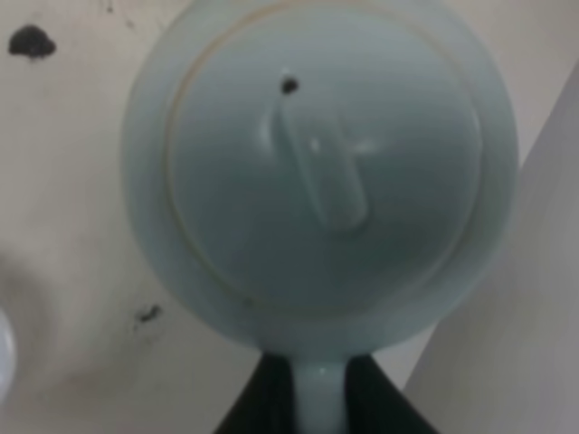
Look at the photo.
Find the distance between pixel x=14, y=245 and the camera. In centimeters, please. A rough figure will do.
18 centimeters
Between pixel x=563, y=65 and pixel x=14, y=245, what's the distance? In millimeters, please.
303 millimeters
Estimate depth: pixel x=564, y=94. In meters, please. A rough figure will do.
0.34 meters
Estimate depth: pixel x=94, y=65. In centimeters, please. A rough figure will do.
17 centimeters
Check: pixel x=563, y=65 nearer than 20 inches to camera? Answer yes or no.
Yes
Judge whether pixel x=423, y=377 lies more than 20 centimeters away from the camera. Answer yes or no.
Yes
